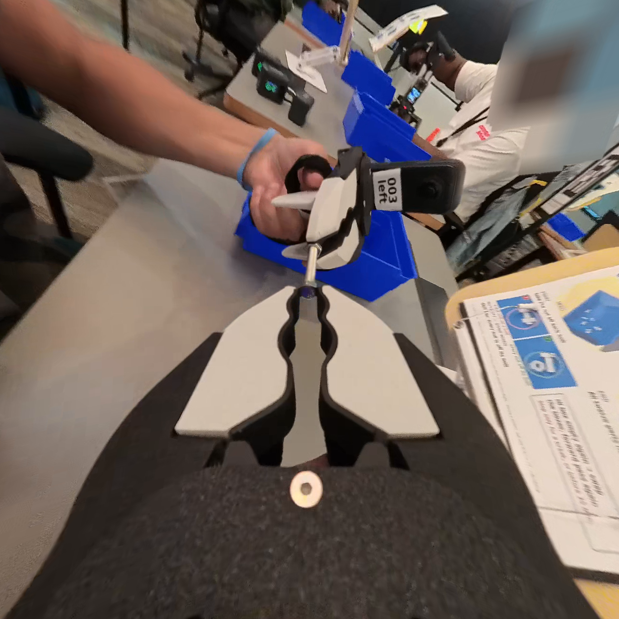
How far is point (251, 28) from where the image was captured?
162.9 cm

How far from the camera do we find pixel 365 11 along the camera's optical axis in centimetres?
269.1

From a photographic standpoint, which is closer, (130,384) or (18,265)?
(130,384)

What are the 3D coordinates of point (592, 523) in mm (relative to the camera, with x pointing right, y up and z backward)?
(240, -181, -220)

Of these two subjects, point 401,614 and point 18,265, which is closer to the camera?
point 401,614

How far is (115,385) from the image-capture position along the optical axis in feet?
0.824

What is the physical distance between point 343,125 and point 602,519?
3.547 ft

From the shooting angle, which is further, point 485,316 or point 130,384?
point 485,316

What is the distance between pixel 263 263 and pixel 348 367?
37.1 centimetres

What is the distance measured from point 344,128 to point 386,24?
10.180ft

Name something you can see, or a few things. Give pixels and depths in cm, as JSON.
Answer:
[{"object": "nut", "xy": [315, 248], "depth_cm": 16.5}, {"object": "bolt", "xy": [311, 268], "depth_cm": 15.0}, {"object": "instruction sheet", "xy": [553, 385], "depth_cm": 28.0}]

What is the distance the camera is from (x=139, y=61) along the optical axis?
30.3 cm

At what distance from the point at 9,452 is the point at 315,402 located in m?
0.278

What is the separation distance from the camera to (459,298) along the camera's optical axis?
394 millimetres

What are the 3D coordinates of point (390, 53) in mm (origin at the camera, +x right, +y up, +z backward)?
(1120, 3529, -3574)

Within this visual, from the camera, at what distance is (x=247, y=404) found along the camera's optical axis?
69mm

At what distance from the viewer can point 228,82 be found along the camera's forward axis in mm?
2059

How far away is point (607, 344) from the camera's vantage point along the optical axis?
27.6 centimetres
